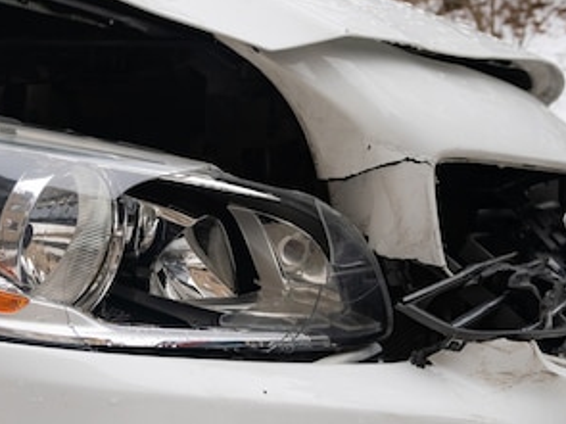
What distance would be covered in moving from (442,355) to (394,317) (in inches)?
3.3

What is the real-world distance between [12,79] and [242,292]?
0.72 m

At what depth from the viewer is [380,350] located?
1053 millimetres

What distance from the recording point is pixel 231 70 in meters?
1.35

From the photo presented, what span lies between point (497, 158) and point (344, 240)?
1.27ft

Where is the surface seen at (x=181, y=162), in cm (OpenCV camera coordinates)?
(-14, -7, 103)

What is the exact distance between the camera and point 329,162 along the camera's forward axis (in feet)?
3.82

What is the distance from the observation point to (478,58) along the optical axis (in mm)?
1626

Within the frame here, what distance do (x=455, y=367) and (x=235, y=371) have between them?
0.35 meters

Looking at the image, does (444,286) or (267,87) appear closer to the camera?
(444,286)

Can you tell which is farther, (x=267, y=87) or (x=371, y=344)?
(x=267, y=87)

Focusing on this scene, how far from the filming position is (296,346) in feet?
3.20

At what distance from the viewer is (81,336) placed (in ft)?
2.74

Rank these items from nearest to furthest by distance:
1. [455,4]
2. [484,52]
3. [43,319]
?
[43,319], [484,52], [455,4]

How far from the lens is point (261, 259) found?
104 centimetres

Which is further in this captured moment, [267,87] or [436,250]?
[267,87]

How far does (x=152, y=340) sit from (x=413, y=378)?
0.35 metres

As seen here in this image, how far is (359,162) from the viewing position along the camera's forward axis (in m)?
1.14

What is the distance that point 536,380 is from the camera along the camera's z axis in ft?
3.72

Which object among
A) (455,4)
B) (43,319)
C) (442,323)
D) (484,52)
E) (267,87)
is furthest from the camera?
(455,4)

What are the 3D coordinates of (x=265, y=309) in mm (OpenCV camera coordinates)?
(-24, 128, 1007)

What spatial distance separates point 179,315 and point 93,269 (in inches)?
4.7

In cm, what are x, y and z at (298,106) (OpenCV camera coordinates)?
(2, -16, 116)
